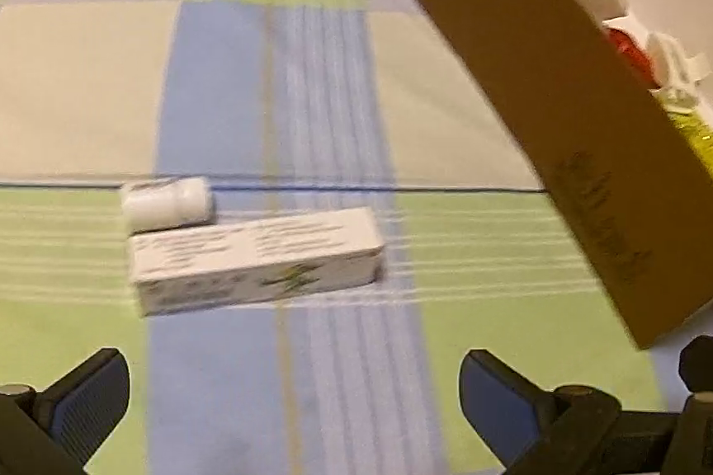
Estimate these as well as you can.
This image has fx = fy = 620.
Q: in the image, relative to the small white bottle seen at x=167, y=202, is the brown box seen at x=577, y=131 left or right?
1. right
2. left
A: 1
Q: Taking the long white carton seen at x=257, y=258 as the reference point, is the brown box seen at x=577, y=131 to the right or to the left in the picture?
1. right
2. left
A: 1
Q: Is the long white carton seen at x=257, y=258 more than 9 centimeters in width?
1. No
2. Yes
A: 1
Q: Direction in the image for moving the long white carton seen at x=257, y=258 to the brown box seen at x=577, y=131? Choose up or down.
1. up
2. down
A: 1
